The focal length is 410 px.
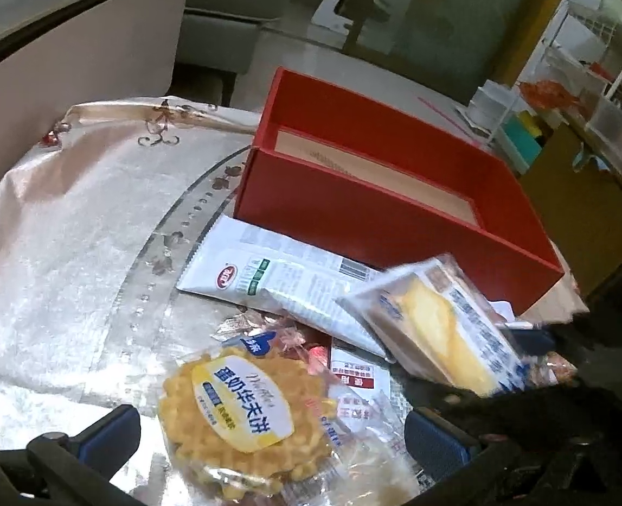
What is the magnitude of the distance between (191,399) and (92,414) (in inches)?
2.20

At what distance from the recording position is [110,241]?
24.8 centimetres

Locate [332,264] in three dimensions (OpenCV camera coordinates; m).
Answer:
(0.015, 0.007, 0.271)

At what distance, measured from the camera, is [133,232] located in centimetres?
26.0

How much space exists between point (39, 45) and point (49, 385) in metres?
0.257

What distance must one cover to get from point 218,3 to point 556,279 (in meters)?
0.801

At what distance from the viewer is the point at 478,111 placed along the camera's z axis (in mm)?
1600

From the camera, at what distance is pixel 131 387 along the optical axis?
190 millimetres

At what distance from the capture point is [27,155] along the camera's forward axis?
0.243 m

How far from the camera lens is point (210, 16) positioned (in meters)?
0.755

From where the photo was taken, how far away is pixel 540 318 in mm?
373

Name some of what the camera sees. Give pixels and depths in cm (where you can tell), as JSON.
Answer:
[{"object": "round yellow waffle packet", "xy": [237, 421]}, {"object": "box", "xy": [378, 209], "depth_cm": 28.1}]

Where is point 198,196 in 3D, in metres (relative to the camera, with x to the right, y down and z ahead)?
(-0.087, -0.046, 0.307)

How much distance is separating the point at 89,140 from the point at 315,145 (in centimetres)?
23.1

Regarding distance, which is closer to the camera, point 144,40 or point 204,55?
point 144,40

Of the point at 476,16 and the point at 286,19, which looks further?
the point at 286,19

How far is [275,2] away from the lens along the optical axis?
2.497ft

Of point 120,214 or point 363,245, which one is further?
point 363,245
